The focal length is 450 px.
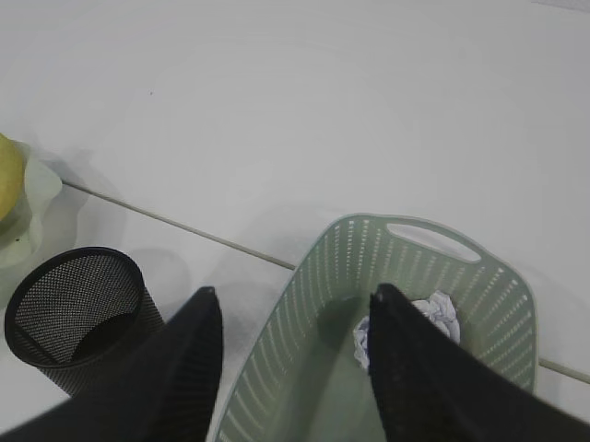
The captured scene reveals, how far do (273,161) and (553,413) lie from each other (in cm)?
45.2

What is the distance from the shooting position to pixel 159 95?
0.59m

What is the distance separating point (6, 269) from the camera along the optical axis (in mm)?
400

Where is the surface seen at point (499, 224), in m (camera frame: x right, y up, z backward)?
(0.195, -0.020, -0.441)

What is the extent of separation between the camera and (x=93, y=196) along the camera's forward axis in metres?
0.48

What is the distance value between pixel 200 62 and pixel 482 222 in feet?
1.40

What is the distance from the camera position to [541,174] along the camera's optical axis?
0.48 metres

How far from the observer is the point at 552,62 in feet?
2.00

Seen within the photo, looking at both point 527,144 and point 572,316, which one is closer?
point 572,316

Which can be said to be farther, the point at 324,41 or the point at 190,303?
the point at 324,41

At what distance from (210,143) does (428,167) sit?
24.7cm

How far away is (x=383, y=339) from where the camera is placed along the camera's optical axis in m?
0.10

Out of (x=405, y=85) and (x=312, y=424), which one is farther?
(x=405, y=85)

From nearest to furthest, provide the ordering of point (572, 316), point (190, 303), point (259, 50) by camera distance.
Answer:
point (190, 303), point (572, 316), point (259, 50)

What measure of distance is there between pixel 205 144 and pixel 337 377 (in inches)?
11.93

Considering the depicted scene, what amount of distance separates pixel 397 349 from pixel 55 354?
0.32 metres

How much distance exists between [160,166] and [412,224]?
0.29m

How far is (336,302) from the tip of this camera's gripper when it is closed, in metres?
0.27

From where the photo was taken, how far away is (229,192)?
0.48 m

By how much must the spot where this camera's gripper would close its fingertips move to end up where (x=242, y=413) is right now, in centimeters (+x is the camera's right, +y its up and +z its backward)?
(-3.2, -10.3, -15.7)

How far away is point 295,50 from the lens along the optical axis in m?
0.65

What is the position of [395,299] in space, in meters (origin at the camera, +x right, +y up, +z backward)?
(0.023, -0.022, -0.106)

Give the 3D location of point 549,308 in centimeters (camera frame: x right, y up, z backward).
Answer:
(21.2, -8.8, -38.3)

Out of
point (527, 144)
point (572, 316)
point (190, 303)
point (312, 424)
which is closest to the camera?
point (190, 303)

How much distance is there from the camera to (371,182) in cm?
48.0

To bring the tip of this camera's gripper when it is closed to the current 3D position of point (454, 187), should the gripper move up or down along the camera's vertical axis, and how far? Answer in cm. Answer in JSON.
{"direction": "up", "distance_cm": 4.2}

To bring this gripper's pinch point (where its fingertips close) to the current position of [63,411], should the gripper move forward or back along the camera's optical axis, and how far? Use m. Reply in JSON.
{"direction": "back", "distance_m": 0.054}
